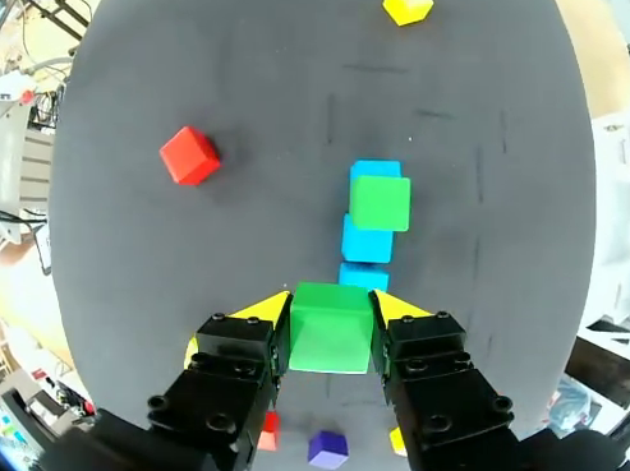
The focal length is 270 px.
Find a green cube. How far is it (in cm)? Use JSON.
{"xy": [378, 198], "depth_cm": 14.6}
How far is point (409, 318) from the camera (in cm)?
7.8
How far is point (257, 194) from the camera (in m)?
0.197
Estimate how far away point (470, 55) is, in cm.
21.6
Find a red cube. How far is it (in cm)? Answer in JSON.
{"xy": [188, 155], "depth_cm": 16.4}
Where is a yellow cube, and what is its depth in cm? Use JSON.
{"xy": [407, 1], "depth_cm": 18.2}
